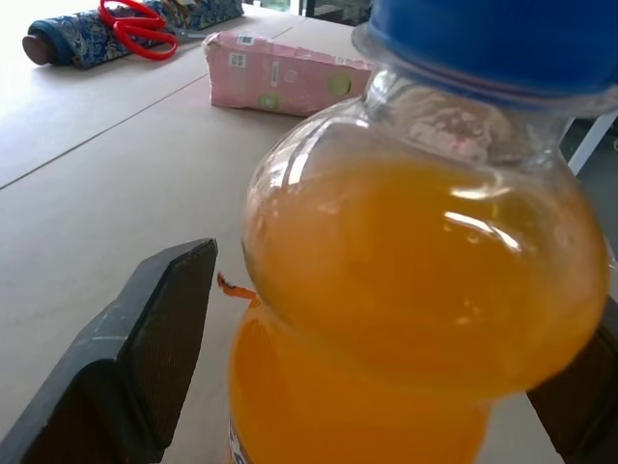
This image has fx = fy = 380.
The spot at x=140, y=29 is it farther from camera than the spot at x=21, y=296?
yes
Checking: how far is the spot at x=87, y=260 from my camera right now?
Approximately 19 cm.
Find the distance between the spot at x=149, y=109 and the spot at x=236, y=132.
That's roughly 8 cm.
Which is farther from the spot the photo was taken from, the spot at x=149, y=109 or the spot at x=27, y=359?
It's the spot at x=149, y=109.
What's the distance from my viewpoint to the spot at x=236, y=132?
Roughly 32 cm from the viewpoint.
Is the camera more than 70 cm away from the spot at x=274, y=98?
no
